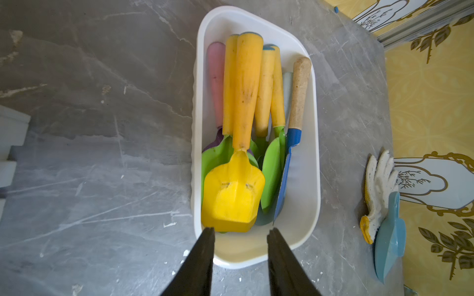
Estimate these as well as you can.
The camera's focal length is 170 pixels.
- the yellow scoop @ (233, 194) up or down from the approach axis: down
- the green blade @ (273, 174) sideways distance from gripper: 44 mm right
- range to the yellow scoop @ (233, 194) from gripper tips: 73 mm
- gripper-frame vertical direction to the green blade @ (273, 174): down
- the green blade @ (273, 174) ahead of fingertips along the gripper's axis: 103 mm
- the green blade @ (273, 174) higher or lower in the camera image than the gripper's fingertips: higher
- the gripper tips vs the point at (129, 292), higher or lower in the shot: higher
